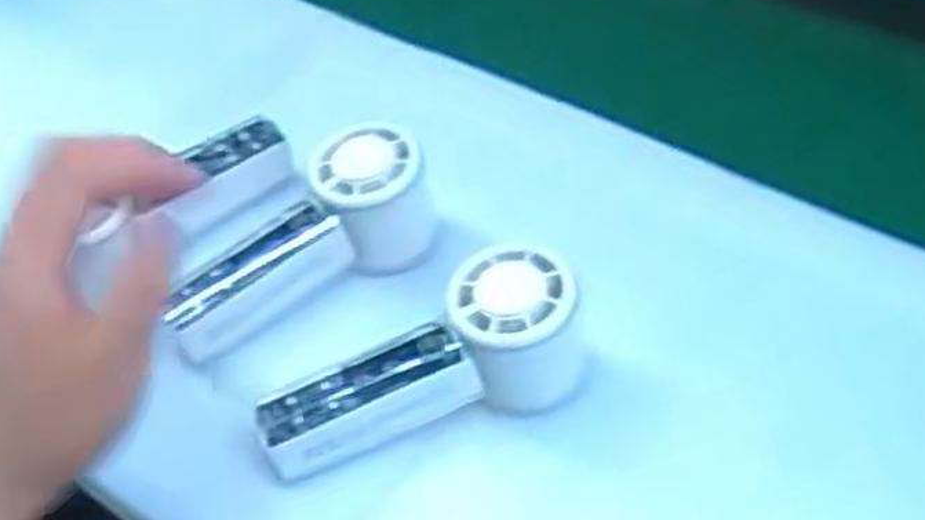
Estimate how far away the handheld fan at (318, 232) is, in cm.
54.3
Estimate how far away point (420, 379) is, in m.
0.458
